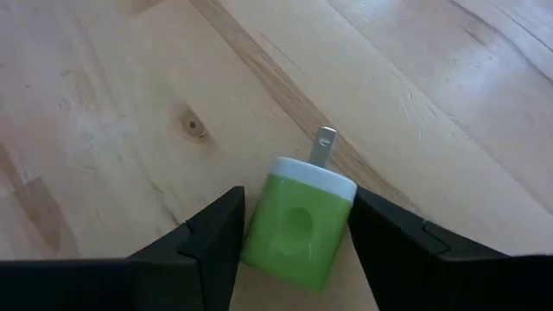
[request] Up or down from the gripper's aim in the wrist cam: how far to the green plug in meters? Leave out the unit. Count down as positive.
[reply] -0.011
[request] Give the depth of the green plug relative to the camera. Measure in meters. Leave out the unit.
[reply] 0.089
